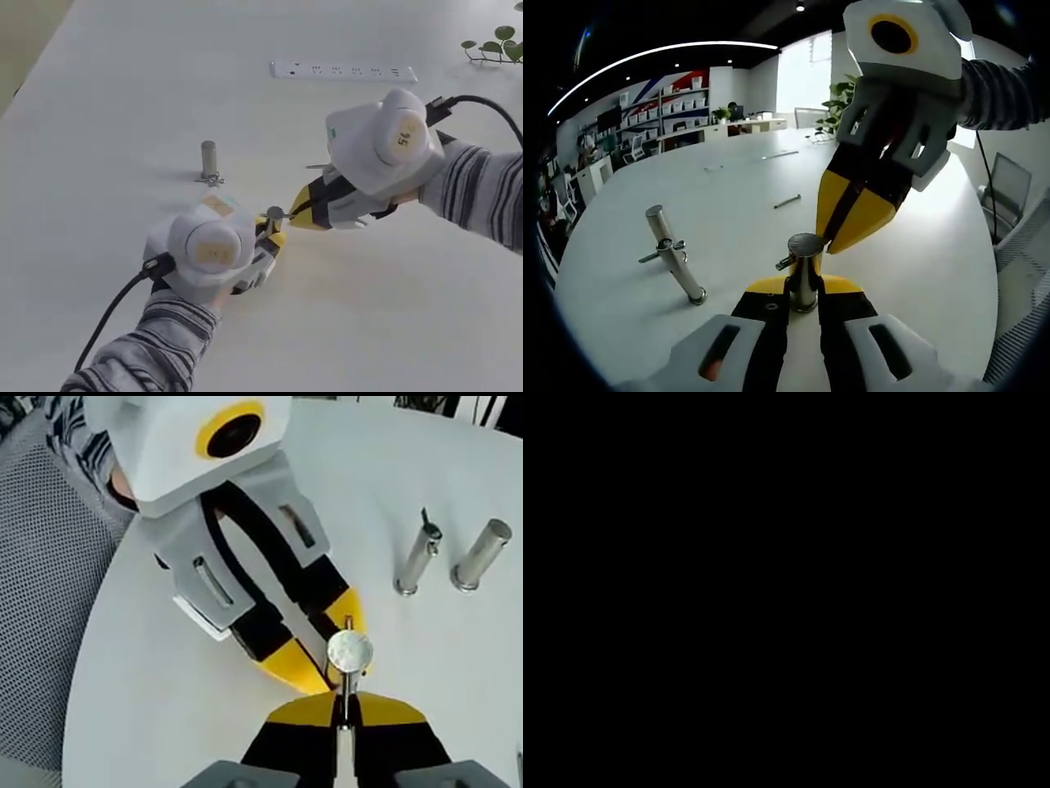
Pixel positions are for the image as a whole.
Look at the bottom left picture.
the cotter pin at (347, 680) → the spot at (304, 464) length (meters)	0.24
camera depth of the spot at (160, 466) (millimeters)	90
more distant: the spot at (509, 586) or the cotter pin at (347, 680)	spot at (509, 586)
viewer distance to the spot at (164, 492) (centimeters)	10
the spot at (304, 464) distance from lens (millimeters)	282
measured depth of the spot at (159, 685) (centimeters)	18
